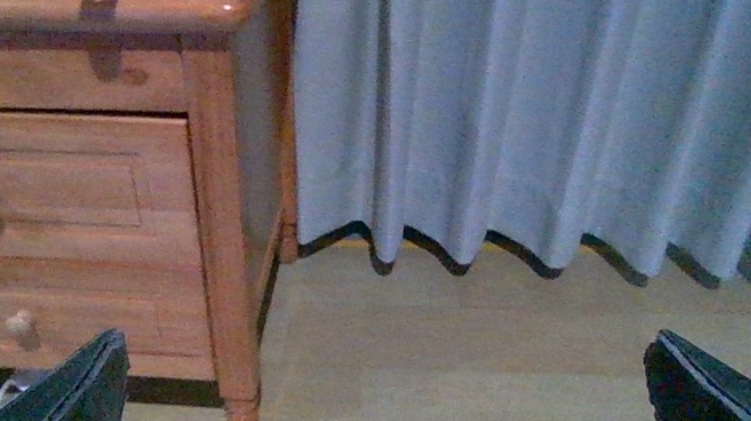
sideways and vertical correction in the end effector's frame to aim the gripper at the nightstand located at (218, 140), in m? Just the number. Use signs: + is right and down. (-0.097, 0.134)
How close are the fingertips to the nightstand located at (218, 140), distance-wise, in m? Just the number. 0.423
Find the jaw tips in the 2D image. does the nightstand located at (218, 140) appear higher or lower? higher
